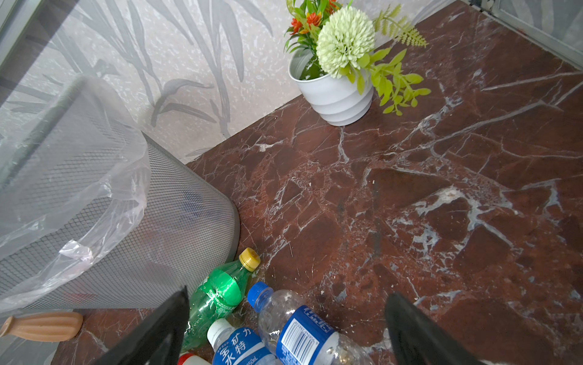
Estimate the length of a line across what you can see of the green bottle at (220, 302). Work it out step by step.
True size ≈ 5.6 cm
Edge pixels: (200, 286), (231, 312)
Size in pixels = sqrt((231 - 200)^2 + (312 - 286)^2) = 40 px
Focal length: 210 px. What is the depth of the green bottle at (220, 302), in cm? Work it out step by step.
Distance = focal length * true size / size in pixels = 210 * 5.6 / 40 = 29.4 cm
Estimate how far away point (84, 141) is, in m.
0.189
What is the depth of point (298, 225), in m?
0.329
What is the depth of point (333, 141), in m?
0.371
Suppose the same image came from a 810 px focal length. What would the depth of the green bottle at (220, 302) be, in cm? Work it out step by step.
Distance = focal length * true size / size in pixels = 810 * 5.6 / 40 = 113.4 cm
